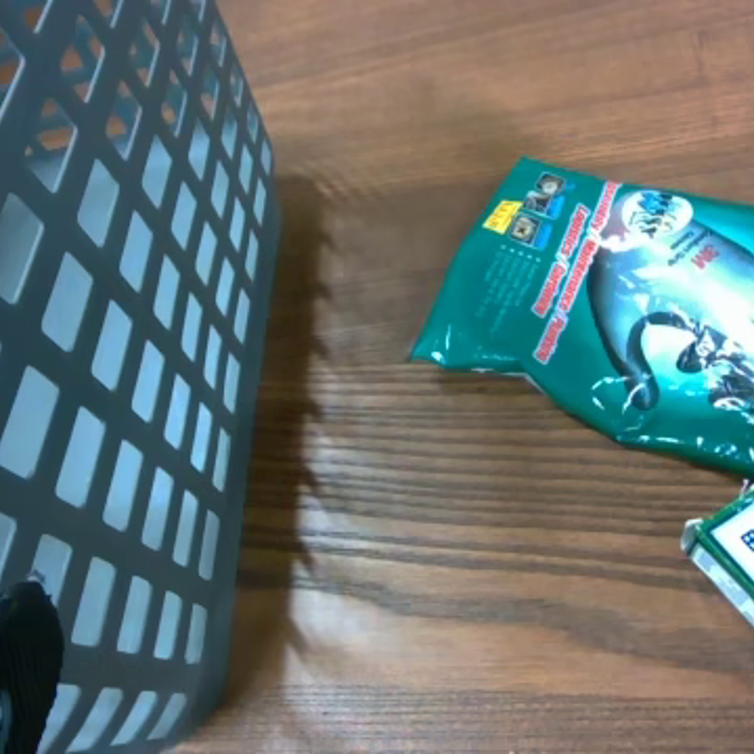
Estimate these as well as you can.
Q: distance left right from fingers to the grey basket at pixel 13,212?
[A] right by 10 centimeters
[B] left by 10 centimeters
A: B
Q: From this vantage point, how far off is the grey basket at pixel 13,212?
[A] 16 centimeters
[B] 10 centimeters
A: A
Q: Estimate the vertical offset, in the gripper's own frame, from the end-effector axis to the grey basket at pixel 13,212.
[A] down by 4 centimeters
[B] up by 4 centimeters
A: B
